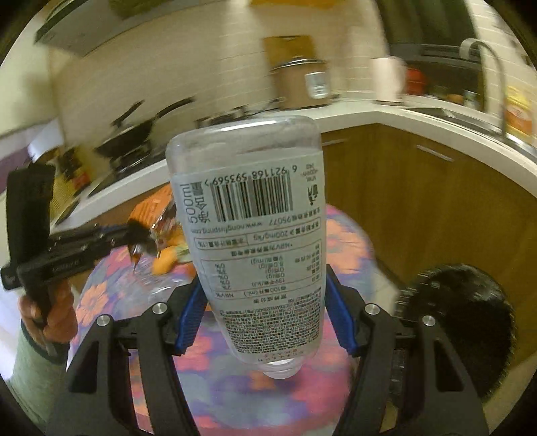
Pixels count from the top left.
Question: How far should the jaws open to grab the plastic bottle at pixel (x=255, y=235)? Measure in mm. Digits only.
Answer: 58

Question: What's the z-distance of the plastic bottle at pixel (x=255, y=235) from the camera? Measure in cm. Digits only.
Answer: 7.8

